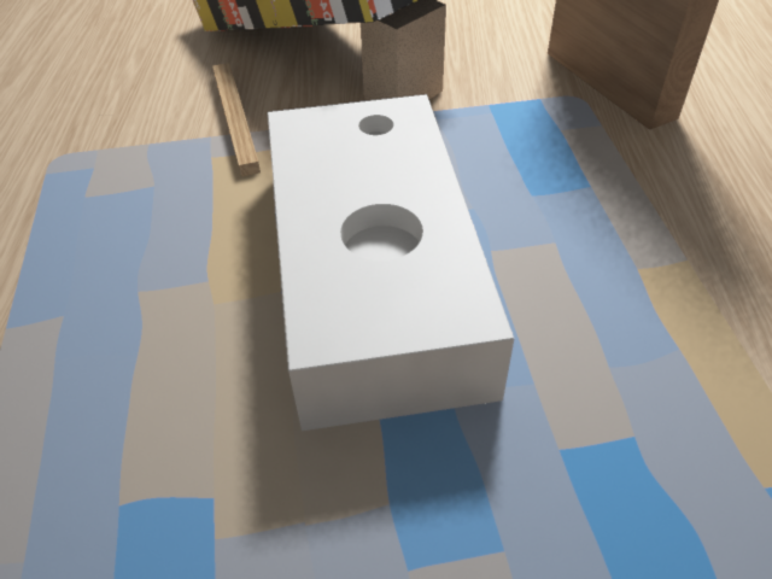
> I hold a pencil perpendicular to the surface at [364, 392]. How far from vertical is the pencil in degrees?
90 degrees
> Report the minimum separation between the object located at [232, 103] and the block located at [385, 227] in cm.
1.2 cm
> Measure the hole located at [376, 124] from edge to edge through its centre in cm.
1.9 cm
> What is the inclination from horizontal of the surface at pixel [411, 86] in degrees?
90 degrees
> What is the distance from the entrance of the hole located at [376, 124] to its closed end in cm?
1.1 cm
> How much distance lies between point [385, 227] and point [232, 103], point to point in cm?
17.7 cm
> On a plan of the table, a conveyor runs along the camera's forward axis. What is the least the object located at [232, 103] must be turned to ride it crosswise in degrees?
73 degrees
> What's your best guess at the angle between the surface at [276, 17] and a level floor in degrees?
90 degrees
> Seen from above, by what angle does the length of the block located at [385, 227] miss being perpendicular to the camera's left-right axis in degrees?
8 degrees
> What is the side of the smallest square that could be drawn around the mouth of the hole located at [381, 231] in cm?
3.8 cm
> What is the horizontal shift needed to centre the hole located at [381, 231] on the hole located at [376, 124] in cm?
8.3 cm
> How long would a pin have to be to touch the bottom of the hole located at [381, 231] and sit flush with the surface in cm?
1.4 cm
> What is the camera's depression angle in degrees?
48 degrees
